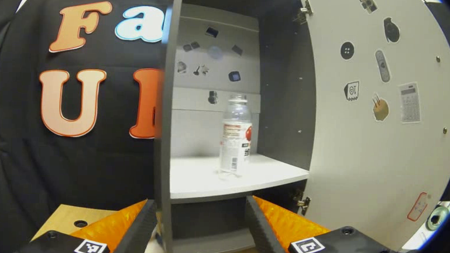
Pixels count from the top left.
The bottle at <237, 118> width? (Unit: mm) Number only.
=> 60
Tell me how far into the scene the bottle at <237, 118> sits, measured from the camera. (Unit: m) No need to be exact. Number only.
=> 0.36
